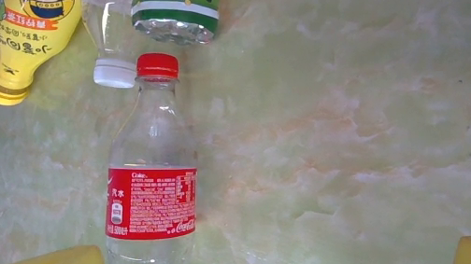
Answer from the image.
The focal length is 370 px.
[request] In this photo, is the gripper on the right or the left side of the red-and-white label near (151, 201)?
[reply] right
[request] which side of the image does the white cap near (112, 73) need to move toward to line up with the gripper?
[reply] right
[request] Take the white cap near (112, 73) as the reference point: in the frame, is the red-and-white label near (151, 201) up or down from it?
[reply] down
[request] Moving the yellow bottle near (37, 12) horizontally to reach the red-and-white label near (151, 201): right or left?
[reply] right
[request] In the image, is the white cap near (112, 73) up or down from the yellow bottle near (37, 12)?
[reply] down
